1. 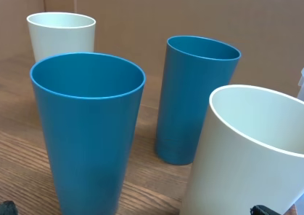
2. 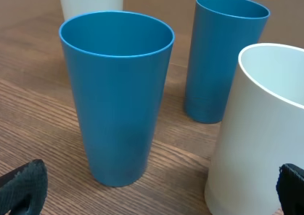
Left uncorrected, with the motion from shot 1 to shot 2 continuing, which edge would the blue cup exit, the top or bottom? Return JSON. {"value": "top"}
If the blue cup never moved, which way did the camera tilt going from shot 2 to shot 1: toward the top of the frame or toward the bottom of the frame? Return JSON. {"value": "toward the top of the frame"}
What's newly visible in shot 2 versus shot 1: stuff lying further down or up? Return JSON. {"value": "down"}
